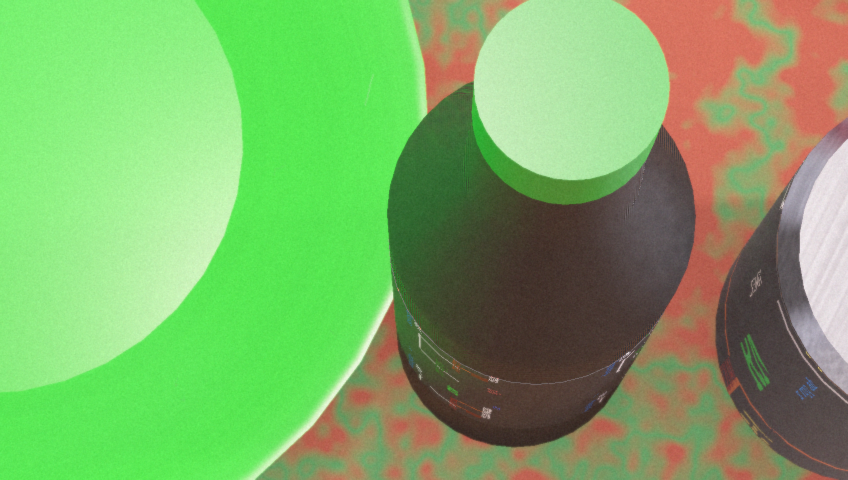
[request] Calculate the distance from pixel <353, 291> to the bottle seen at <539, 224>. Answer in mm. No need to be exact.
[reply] 183 mm
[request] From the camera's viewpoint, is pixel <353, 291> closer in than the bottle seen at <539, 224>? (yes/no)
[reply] No
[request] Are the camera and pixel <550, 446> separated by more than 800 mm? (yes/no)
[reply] No
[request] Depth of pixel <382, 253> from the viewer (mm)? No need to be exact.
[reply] 550 mm
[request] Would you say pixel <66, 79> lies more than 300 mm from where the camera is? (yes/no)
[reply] Yes
